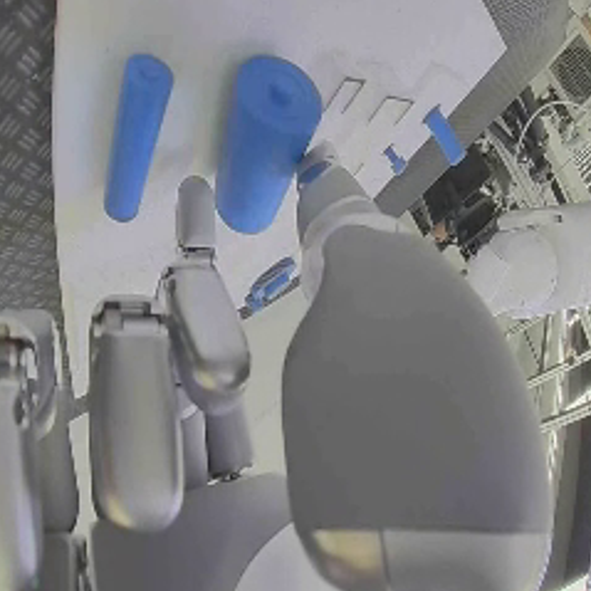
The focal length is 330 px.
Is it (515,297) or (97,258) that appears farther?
(515,297)

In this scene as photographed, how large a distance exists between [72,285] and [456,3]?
0.841ft

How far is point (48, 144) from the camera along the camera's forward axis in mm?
89

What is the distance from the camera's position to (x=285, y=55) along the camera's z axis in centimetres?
11.9

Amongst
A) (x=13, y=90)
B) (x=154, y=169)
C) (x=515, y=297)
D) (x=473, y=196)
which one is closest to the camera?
(x=13, y=90)

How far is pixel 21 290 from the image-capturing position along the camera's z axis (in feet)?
0.434

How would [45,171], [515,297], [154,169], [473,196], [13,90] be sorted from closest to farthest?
[13,90] < [45,171] < [154,169] < [515,297] < [473,196]

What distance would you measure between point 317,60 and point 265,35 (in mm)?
33

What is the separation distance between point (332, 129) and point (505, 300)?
0.343 meters

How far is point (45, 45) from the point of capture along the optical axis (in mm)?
64

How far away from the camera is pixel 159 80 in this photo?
0.084 metres

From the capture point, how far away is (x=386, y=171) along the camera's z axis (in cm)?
33.8

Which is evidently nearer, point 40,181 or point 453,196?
point 40,181

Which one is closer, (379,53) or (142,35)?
(142,35)

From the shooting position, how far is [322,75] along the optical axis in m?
0.140

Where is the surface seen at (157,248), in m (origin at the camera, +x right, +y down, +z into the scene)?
(-0.077, -0.021, 0.175)

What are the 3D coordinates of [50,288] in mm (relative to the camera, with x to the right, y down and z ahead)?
(-131, -2, 148)

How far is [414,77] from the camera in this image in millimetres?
200

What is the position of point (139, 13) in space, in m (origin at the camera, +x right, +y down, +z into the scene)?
(-0.042, -0.063, 0.073)

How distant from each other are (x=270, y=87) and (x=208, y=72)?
23mm

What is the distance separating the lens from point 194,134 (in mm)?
125

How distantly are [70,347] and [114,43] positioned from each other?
0.187 m

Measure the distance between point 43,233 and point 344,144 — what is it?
0.523ft
